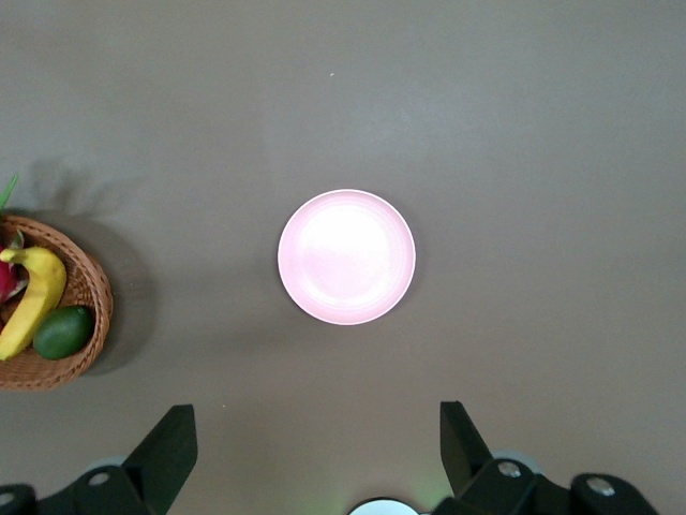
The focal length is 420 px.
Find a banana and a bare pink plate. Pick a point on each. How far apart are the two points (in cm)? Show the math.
Banana: at (46, 268), depth: about 54.4 cm
Bare pink plate: at (346, 246), depth: about 61.0 cm
Gap across the image: about 39.9 cm
Depth gap = 61.0 - 54.4 = 6.6 cm
Straight-line distance = sqrt(gap across the image^2 + depth gap^2) = sqrt(39.9^2 + 6.6^2) = 40.4 cm
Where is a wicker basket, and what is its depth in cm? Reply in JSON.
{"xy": [27, 370], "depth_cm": 59.4}
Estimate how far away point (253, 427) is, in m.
0.66
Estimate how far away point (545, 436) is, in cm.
67.3
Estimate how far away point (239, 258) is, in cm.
61.6
